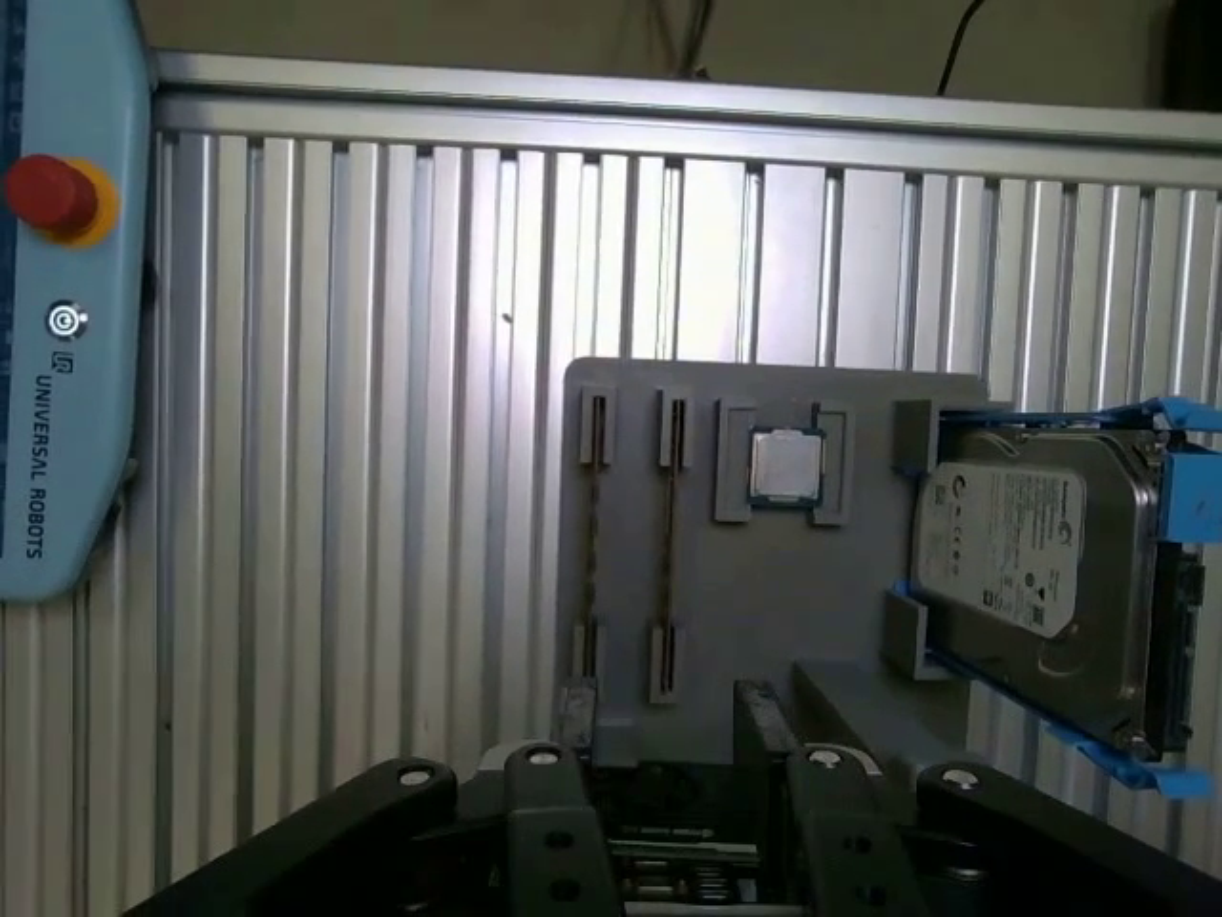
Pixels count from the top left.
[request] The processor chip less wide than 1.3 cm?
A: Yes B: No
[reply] B: No
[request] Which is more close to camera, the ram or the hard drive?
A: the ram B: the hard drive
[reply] B: the hard drive
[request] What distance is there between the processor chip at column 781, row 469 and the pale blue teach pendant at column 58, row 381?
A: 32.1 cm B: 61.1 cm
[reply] A: 32.1 cm
